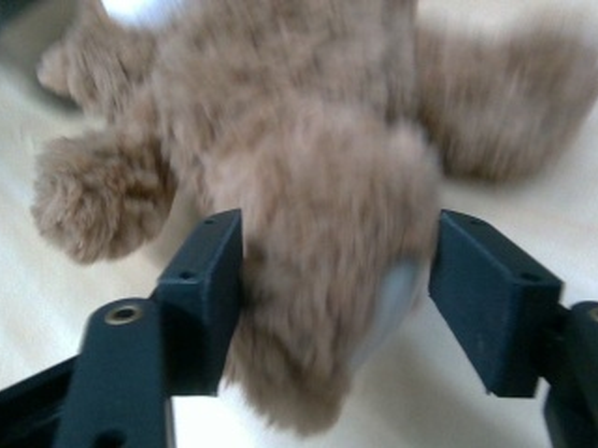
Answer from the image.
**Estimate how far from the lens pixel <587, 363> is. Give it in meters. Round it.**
about 0.06 meters

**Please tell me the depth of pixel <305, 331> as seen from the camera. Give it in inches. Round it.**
about 4 inches

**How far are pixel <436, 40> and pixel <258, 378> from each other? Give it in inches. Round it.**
about 7 inches

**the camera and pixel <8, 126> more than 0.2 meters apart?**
yes

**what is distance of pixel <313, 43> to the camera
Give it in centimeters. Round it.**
about 17 centimeters

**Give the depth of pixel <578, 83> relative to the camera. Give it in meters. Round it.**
about 0.18 meters

